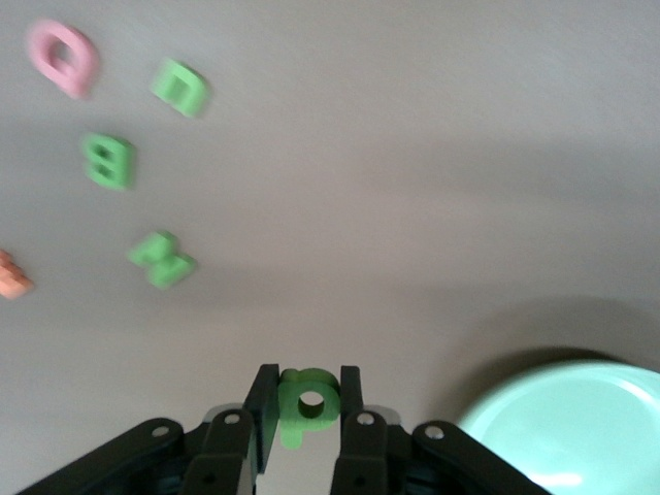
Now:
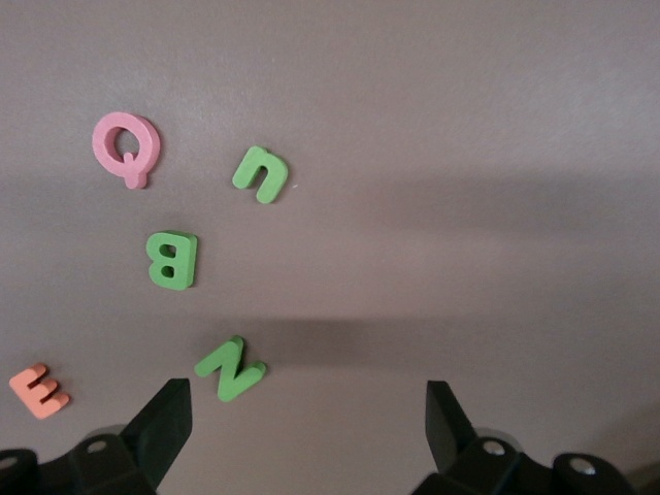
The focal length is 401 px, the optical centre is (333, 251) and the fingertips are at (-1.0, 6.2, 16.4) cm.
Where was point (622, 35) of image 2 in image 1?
out of view
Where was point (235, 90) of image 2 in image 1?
[156, 7]
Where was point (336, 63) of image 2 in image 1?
out of view
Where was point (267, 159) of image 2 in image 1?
[184, 73]
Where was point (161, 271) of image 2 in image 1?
[98, 171]
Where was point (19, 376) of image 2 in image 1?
out of view
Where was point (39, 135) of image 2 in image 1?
out of view
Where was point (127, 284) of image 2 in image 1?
[69, 180]
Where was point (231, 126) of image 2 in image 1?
[153, 41]
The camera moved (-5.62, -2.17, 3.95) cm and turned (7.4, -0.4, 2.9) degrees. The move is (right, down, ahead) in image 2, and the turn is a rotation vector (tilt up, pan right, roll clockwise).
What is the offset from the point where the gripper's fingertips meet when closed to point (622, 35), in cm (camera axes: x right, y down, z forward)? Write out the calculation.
In image 1: out of view, so can't triangulate
Depth by eye ≈ 19.0 cm
Right of the camera = (x - centre x) * depth / focal length = (622 - 333) * 19.0 / 401 = 13.7 cm
Down from the camera = (y - centre y) * depth / focal length = (35 - 251) * 19.0 / 401 = -10.2 cm
From the fingertips = (right, down, depth) - fingertips = (13.7, -10.2, 19.0) - (-1.0, 6.2, 16.4) = (14.7, -16.4, 2.6) cm
Is that point where the fingertips would close? no
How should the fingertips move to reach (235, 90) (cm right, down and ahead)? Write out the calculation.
In image 1: (156, 7)
Lens distortion: small
Without the rotation = (156, 7) rotated by (-7.4, 0.4, -2.9) degrees = (161, 82)
Shift in x = 161 - 235 = -74 px
Pixels from centre = 161 - 333 = -172 px
Depth = (focal length * move right - pixels from centre * move ahead) / shift = (401 * (-5.62) - (-172) * 3.95) / (-74) = (-2253.62 - (-679.4)) / (-74) = -1574.22 / (-74) = 21.3 cm
Right of the camera = (x - centre x) * depth / focal length = (235 - 333) * 21.3 / 401 = -5.2 cm
Down from the camera = (y - centre y) * depth / focal length = (90 - 251) * 21.3 / 401 = -8.6 cm
From the fingertips = (right, down, depth) - fingertips = (-5.2, -8.6, 21.3) - (-1.0, 6.2, 16.4) = (-4.2, -14.8, 4.9) cm
Is that point where the fingertips would close? no
